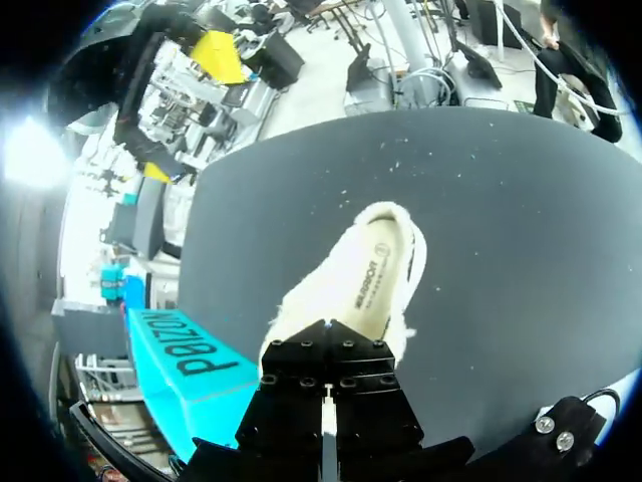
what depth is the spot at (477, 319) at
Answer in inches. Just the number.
6.5
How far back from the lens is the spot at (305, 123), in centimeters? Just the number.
140.1
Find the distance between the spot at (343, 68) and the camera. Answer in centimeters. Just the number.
136.4
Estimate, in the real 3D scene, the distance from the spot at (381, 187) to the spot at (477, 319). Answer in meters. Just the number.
0.183
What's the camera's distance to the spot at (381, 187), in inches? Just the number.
9.4
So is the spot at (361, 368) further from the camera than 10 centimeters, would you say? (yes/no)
no
